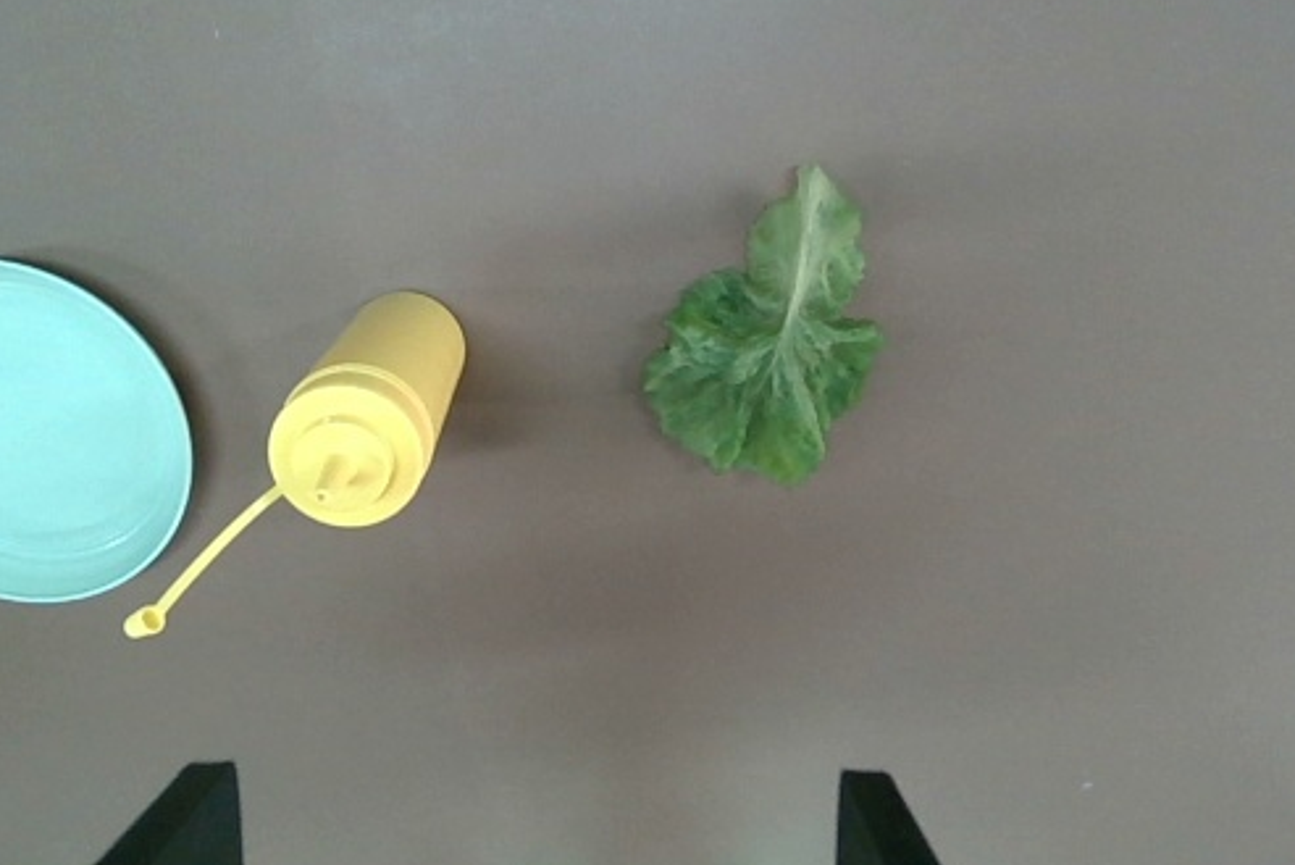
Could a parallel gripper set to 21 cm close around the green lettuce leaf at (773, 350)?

yes

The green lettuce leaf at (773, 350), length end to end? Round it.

approximately 16 cm

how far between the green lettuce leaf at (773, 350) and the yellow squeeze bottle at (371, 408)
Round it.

approximately 23 cm

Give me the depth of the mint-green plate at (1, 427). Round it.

approximately 56 cm

